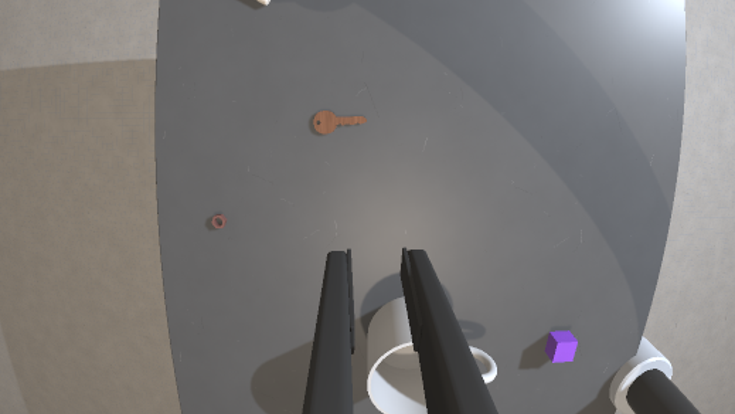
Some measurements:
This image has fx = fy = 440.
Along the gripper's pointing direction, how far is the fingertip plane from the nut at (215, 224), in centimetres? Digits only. 26.5
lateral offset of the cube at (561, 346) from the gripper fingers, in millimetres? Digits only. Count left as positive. -227
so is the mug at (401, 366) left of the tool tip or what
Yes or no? No.
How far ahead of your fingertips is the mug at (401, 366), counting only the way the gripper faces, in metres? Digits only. 0.207
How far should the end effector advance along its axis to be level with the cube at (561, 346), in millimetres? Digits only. 184
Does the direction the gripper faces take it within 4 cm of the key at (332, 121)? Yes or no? No.
